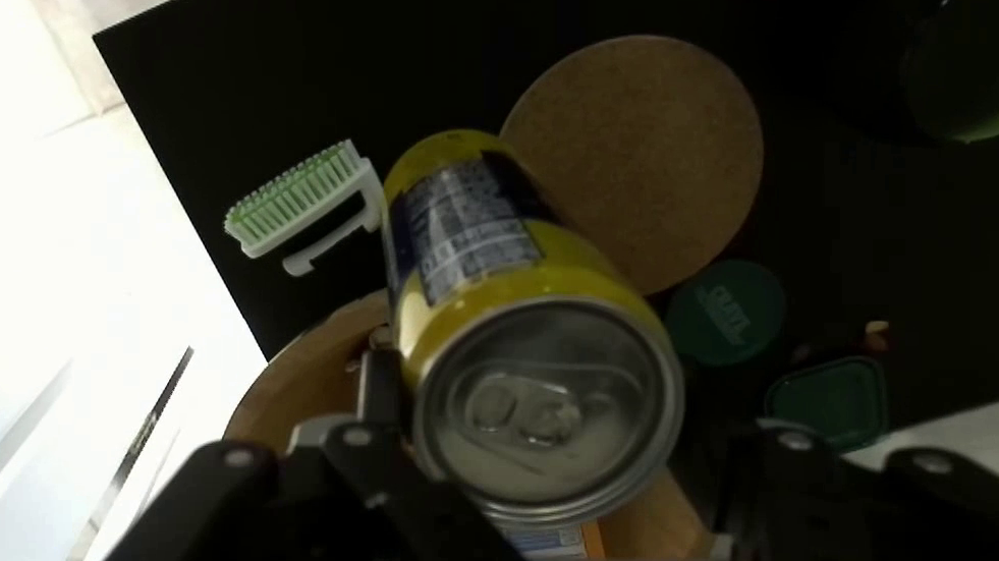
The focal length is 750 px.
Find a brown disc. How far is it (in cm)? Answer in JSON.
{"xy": [630, 130], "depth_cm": 48.7}
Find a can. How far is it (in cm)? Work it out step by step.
Position in the image: (540, 359)
Endpoints: (398, 348), (645, 303)
Size in the image = √((645 − 398)² + (348 − 303)²) = 251 px
Actual size ≈ 5.0 cm
Depth = focal length × actual size / size in the image = 750 × 5.0 / 251 = 14.9 cm
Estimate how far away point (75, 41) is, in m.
1.165
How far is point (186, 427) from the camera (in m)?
1.159
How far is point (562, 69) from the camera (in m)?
0.473
